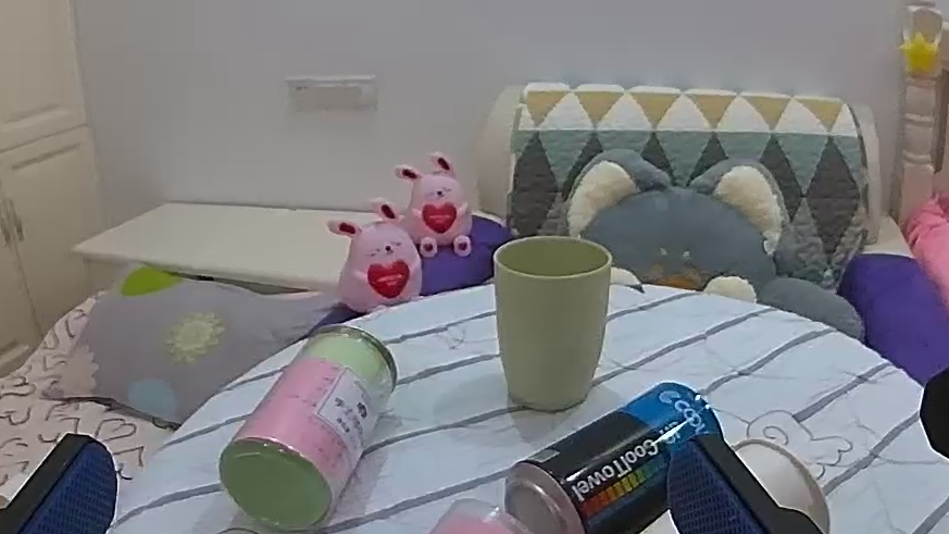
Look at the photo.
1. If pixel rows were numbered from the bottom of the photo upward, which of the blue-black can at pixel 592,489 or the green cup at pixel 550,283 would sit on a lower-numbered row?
the blue-black can
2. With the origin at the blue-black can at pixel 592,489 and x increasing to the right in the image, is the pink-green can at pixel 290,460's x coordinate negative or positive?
negative
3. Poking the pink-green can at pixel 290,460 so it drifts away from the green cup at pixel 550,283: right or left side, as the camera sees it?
right
